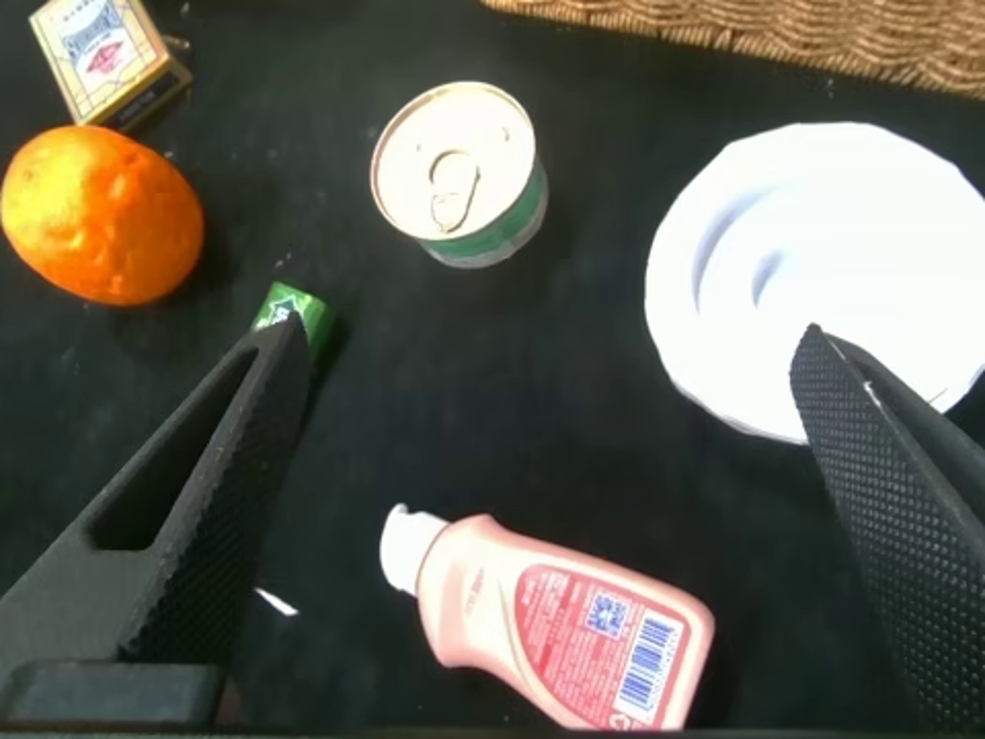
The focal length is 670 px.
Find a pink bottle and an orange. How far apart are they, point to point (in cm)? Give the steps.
Pink bottle: at (583, 633), depth ≈ 20.6 cm
Orange: at (101, 216), depth ≈ 26.6 cm
Difference across the image ≈ 23.5 cm
Depth difference = 26.6 - 20.6 = 6.0 cm
Distance = √(difference across the image² + depth difference²) = √(23.5² + 6.0²) = 24.3 cm
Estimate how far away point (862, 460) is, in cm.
10.1
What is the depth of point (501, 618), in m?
0.214
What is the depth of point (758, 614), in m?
0.216
